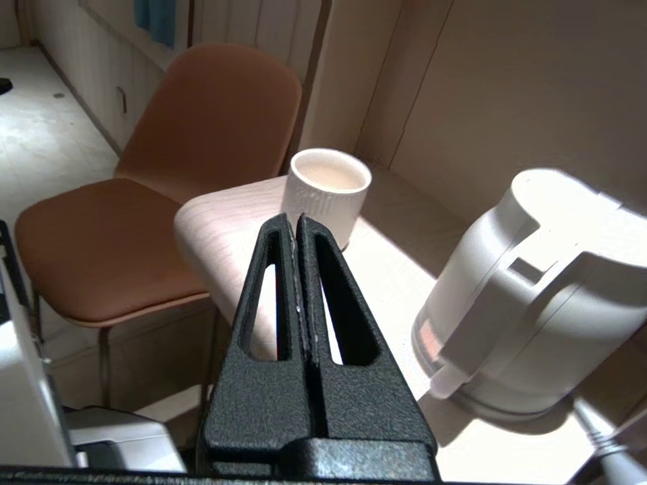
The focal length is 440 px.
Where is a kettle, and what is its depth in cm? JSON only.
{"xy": [536, 296], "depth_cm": 27.1}
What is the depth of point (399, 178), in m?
0.74
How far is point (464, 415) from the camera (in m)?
0.41
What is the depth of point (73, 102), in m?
2.75
